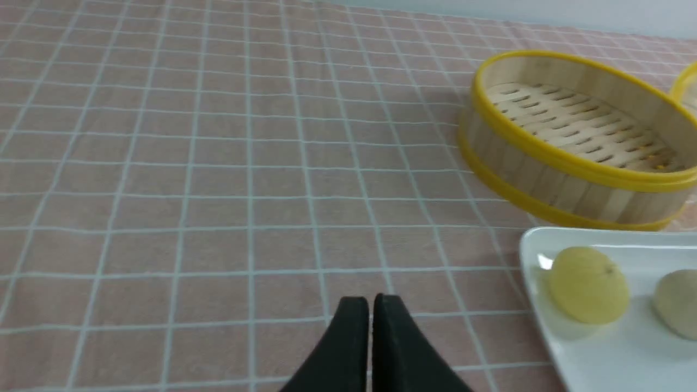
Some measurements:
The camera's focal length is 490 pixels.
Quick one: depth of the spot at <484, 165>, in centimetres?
It's about 45.0 centimetres away.
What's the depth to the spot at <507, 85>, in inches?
I'd say 21.6 inches.
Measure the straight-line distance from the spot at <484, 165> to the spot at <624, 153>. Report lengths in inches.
Roughly 5.7 inches.
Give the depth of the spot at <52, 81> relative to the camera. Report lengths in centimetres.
The depth is 48.0 centimetres.
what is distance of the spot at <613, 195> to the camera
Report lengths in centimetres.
Its depth is about 39.7 centimetres.
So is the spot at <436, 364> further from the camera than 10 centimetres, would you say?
nope
